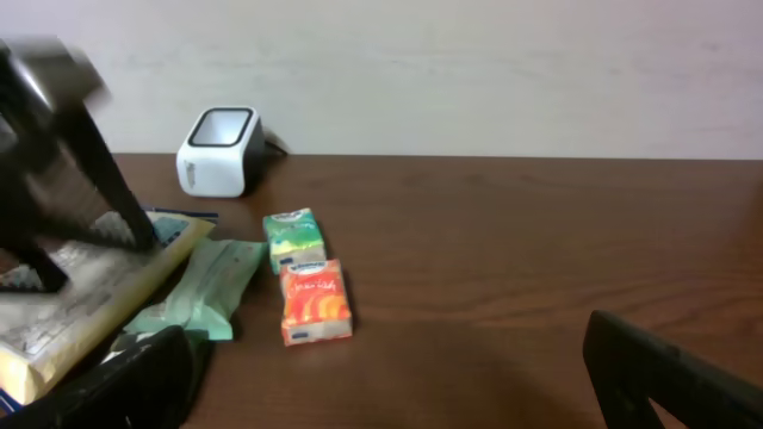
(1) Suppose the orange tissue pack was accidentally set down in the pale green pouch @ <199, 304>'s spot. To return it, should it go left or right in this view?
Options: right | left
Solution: right
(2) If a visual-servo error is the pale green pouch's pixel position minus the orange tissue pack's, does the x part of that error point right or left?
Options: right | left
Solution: left
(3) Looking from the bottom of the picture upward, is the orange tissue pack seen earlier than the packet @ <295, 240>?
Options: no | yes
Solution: yes
